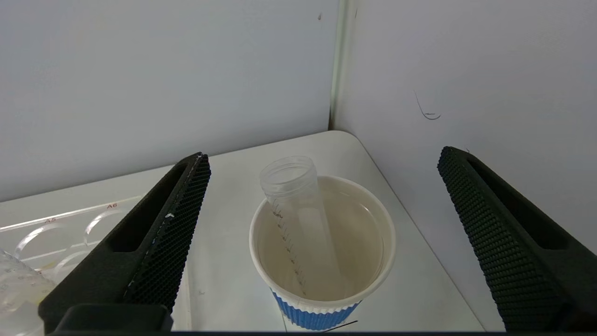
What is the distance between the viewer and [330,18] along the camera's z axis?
284 mm

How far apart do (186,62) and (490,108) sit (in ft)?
0.774

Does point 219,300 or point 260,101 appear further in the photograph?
point 260,101

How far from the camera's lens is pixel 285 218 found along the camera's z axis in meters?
0.172

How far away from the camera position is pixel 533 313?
0.074 meters

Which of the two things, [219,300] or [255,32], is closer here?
[219,300]

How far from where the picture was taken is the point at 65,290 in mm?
67

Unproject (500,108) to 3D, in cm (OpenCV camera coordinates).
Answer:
(10.4, -3.3, 15.7)

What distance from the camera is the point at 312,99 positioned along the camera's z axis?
0.343 meters

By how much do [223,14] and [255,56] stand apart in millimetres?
46

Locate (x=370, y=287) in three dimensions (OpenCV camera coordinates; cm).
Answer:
(3.3, 5.4, 14.2)

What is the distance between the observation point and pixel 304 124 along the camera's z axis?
1.190 feet

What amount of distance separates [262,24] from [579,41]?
22.0cm

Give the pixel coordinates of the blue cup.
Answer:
(361,249)

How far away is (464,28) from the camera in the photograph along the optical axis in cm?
16.5

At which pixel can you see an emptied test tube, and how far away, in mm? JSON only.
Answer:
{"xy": [298, 218], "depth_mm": 173}

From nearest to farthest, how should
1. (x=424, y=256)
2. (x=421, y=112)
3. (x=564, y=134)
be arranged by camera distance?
(x=564, y=134), (x=421, y=112), (x=424, y=256)

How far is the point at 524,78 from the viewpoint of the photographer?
141 mm

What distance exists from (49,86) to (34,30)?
0.045 m
